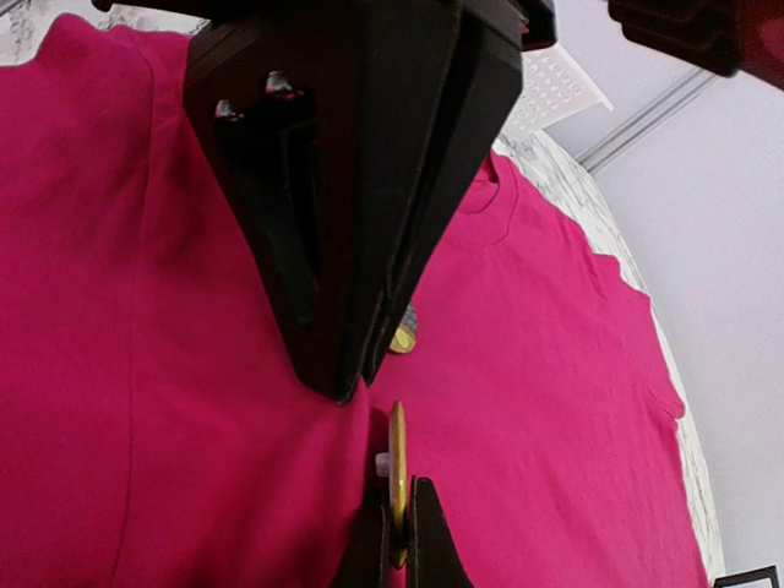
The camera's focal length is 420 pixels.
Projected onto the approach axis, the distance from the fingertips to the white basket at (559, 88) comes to 0.317 m.
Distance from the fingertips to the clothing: 0.054 m.
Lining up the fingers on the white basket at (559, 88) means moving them 0.162 m to the right and 0.108 m up.
